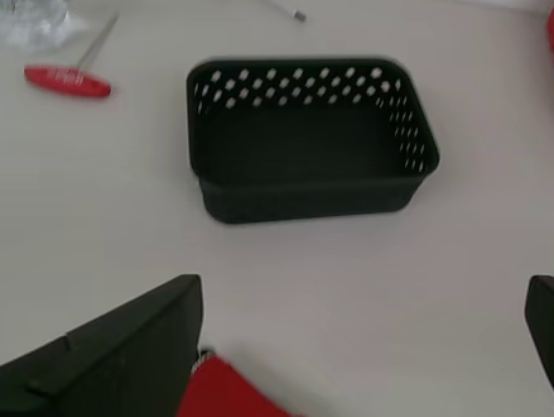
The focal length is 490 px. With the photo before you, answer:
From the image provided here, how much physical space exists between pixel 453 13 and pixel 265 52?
24.9cm

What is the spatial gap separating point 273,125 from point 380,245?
0.510 ft

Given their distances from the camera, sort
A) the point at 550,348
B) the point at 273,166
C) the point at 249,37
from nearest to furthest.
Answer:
the point at 550,348 → the point at 273,166 → the point at 249,37

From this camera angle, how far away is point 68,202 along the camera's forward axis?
41.9cm

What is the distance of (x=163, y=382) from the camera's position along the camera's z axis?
87 mm

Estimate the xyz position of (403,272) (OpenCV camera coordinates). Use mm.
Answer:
(104, 53, 400)

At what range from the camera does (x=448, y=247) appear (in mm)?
414

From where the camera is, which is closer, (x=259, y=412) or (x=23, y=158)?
(x=259, y=412)

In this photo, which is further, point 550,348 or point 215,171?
point 215,171

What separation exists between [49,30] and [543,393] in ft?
1.771

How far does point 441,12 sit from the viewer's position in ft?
1.937

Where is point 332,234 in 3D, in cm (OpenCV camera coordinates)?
(4.7, 2.2, 41.6)

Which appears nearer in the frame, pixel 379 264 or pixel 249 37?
pixel 379 264

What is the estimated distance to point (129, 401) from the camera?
0.076m

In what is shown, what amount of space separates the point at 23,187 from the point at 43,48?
6.36 inches

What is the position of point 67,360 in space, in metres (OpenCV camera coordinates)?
(-0.028, 0.020, 0.068)

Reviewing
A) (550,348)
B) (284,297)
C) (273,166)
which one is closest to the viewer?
(550,348)

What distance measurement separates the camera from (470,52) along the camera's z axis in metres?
0.552

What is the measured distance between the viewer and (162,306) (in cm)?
8.8

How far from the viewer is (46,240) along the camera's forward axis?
0.400 meters

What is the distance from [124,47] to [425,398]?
17.26 inches

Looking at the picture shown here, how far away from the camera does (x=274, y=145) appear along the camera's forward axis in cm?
46.1

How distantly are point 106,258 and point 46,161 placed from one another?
0.113m
